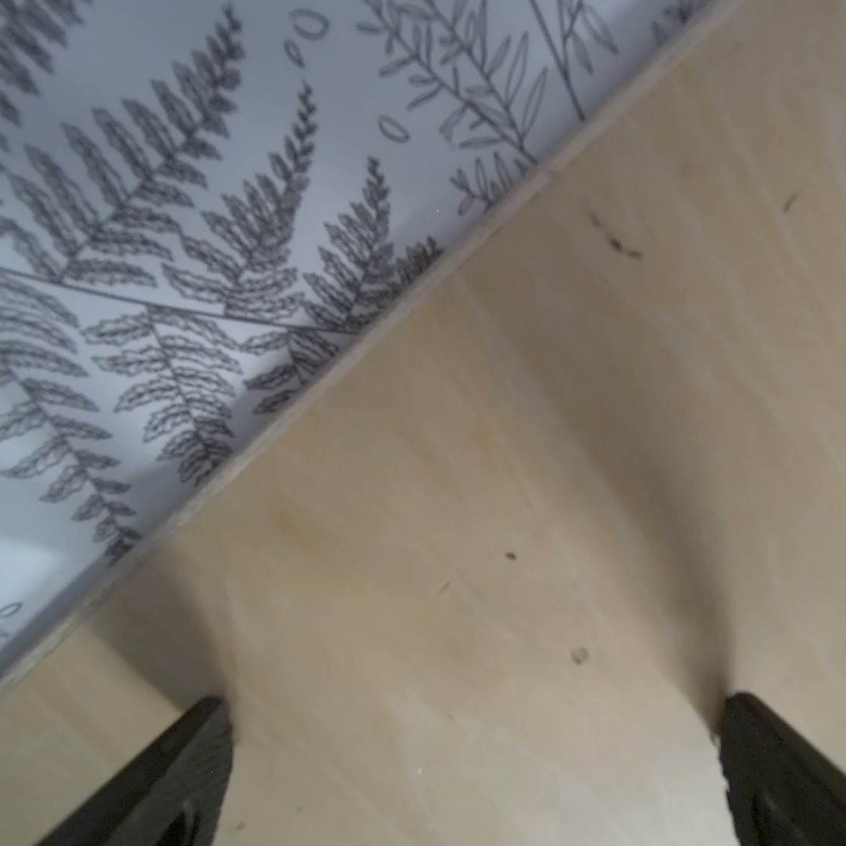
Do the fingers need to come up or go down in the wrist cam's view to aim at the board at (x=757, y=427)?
up
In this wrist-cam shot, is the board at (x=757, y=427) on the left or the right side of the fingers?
right
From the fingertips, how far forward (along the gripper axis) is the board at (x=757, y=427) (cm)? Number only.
2.4
